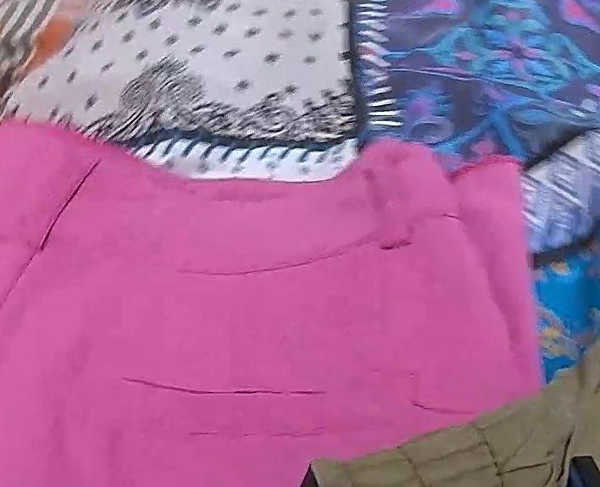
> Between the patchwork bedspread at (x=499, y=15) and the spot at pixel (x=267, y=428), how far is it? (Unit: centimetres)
27.7 cm
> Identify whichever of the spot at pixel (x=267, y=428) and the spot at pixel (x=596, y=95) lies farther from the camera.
the spot at pixel (x=596, y=95)
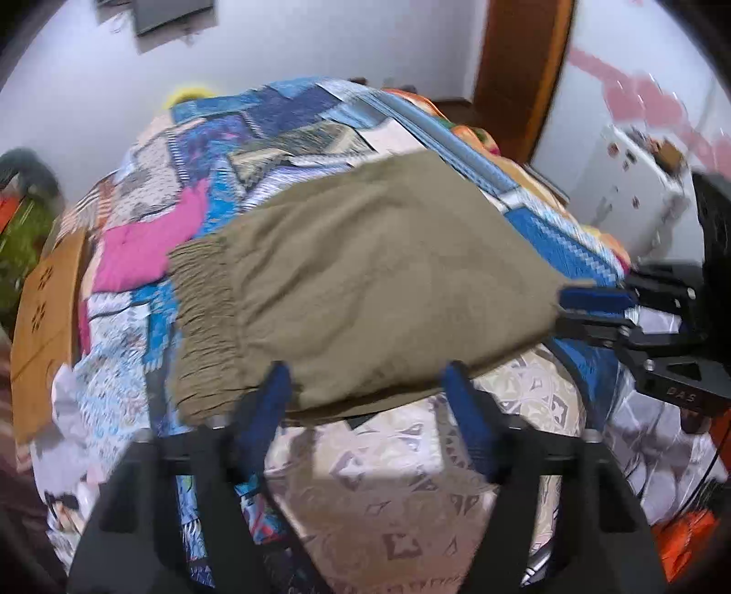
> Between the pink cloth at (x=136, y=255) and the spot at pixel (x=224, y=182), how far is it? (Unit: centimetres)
18.9 cm
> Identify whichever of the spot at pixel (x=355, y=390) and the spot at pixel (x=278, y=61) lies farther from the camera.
the spot at pixel (x=278, y=61)
